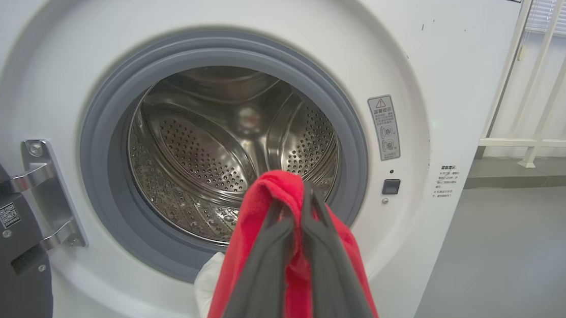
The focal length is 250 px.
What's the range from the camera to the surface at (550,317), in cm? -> About 59.3 cm.
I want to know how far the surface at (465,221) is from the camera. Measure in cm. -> About 96.1 cm.
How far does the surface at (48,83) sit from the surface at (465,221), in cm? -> About 124.8 cm.
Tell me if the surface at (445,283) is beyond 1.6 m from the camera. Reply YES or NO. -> NO.
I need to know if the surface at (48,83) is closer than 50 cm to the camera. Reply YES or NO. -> YES.
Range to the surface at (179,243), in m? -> About 0.385 m.
